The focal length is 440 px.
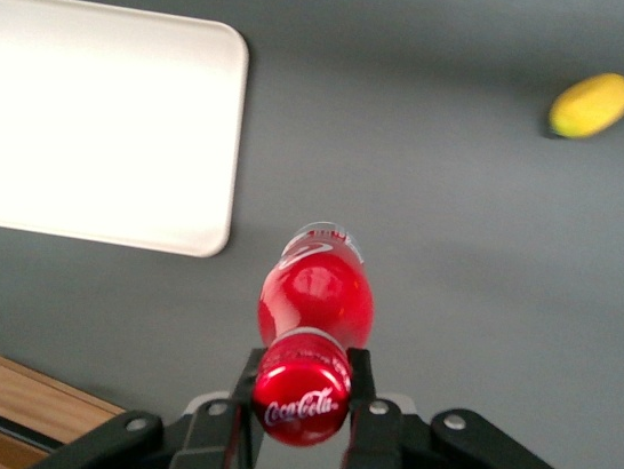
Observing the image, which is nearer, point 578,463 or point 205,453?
point 205,453

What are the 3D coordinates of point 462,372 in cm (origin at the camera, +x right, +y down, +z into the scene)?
(19.3, 17.7, 56.0)

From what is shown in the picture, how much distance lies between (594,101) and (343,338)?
435mm

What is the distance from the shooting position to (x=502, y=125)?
496 mm

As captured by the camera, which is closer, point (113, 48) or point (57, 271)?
point (113, 48)

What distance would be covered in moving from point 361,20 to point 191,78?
0.662 ft

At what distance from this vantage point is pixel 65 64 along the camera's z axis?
0.499 metres

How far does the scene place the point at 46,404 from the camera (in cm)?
55.5

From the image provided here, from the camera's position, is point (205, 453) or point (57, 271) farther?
point (57, 271)

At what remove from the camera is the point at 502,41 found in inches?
18.80

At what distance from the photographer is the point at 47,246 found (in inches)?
21.47

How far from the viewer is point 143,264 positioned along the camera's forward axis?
54.5cm

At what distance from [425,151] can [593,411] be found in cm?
41.0

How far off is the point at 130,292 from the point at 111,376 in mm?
119

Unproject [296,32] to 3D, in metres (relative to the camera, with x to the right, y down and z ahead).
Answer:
(-0.017, -0.225, 0.484)

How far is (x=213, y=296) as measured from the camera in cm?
55.1

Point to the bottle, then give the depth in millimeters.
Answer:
(313, 302), 171 millimeters

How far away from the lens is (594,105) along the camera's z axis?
442 mm
